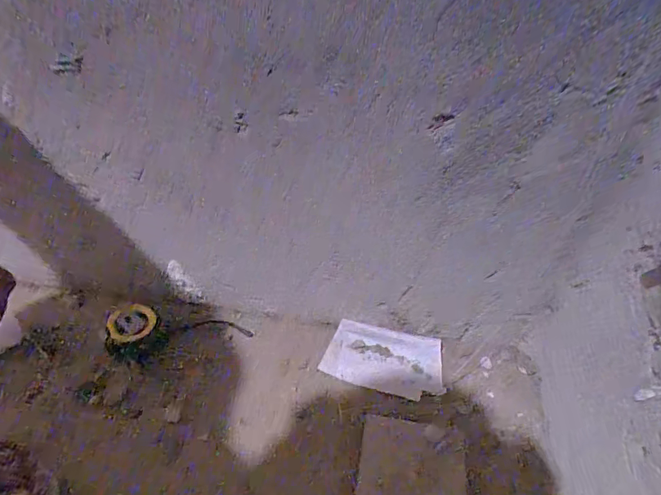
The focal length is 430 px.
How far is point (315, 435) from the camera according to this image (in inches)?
18.90

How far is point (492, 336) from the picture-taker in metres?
0.529

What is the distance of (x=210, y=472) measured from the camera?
0.451 m

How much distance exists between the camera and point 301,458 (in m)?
0.465

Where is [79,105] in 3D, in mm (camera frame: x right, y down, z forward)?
(-201, -114, 344)

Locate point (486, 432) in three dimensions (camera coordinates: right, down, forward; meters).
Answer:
(0.173, 0.205, 0.477)

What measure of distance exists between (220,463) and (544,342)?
39.3 cm

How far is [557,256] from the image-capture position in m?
0.456

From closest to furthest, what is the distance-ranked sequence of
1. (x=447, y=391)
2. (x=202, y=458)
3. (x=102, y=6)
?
(x=102, y=6), (x=202, y=458), (x=447, y=391)

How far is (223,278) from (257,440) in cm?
19.2

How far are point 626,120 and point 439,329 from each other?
30.1 cm

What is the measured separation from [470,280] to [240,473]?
1.083ft

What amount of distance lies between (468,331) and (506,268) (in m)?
0.101

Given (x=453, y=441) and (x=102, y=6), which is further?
(x=453, y=441)

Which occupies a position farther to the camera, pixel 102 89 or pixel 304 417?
pixel 304 417

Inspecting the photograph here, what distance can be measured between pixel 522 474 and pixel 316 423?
0.220 m

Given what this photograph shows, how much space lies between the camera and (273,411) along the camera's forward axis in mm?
492

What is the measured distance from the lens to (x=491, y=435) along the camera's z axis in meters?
0.473

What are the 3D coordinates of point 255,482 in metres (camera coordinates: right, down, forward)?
(-0.079, 0.249, 0.453)

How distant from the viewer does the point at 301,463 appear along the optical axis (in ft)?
1.517

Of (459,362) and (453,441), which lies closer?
(453,441)

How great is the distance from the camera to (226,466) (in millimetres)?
456

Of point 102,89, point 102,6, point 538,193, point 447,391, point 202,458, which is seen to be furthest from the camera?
point 447,391
